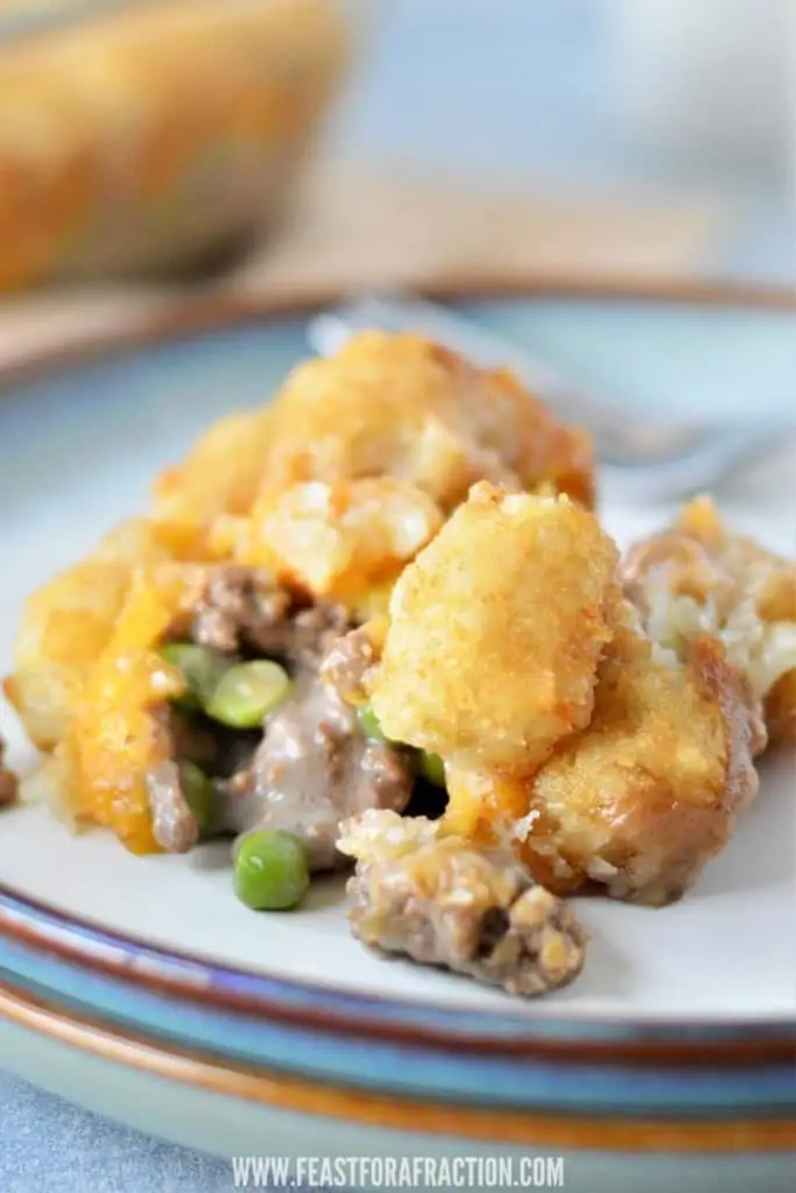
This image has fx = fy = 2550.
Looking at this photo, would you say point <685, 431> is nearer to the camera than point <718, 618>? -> No
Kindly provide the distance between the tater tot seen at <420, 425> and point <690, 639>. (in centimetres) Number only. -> 4.1
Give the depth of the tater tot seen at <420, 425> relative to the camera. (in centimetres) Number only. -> 26.6
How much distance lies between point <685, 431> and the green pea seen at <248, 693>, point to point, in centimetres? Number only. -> 11.7
